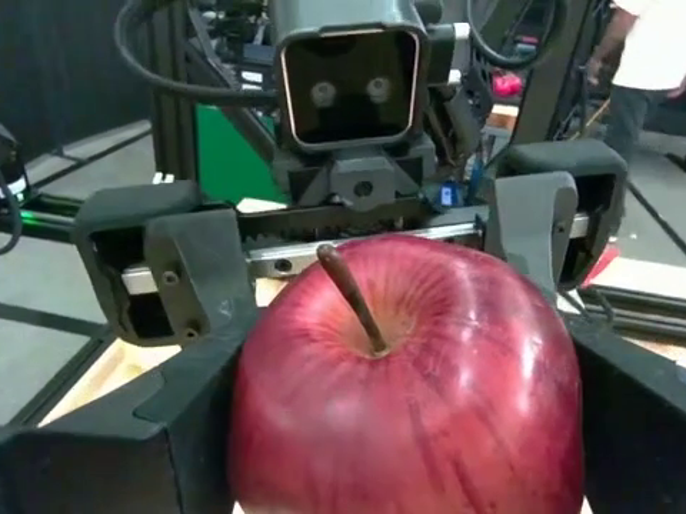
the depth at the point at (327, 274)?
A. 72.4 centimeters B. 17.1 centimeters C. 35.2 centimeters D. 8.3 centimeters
D
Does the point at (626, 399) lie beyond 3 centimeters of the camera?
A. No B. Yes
B
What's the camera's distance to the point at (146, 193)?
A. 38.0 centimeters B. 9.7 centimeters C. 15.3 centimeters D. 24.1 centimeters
C
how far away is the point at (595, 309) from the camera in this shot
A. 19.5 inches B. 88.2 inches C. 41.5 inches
A
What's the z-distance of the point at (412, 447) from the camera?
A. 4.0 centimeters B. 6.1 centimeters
B
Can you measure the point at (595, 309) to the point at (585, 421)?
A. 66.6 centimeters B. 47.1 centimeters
B
